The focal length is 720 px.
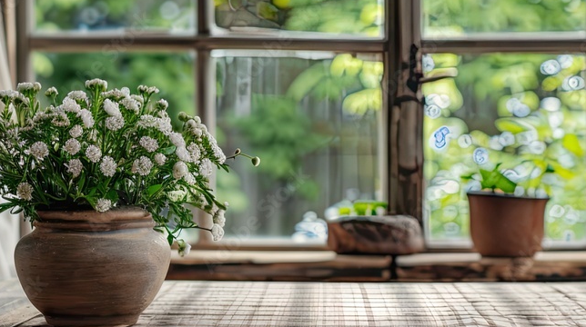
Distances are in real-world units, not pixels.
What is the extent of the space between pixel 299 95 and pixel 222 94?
0.97 ft

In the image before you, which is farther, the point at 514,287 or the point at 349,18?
the point at 349,18

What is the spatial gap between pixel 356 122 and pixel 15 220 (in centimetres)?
129

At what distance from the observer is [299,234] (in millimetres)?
2776

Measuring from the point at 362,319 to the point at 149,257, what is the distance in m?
0.41

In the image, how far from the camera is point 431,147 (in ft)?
8.88

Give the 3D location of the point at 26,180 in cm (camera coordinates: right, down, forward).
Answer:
(-46, 3, 129)

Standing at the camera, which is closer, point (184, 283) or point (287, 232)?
point (184, 283)

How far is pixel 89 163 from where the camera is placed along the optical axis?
1.28m

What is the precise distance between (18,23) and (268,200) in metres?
1.15

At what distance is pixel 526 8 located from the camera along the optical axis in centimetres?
270

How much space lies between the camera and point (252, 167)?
2.85 meters

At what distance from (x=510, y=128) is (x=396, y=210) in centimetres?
51

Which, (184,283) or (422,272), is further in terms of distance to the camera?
(422,272)

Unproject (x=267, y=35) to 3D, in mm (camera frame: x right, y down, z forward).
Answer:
(-96, -482, 2727)

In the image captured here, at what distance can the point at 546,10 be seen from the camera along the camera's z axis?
269 cm

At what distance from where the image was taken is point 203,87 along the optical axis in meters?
2.73

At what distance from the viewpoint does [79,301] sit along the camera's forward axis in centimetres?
128

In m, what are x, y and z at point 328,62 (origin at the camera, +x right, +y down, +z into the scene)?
(0.13, -0.39, 2.73)

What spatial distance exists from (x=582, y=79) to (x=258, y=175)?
4.27 ft

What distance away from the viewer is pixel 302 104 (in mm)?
2761
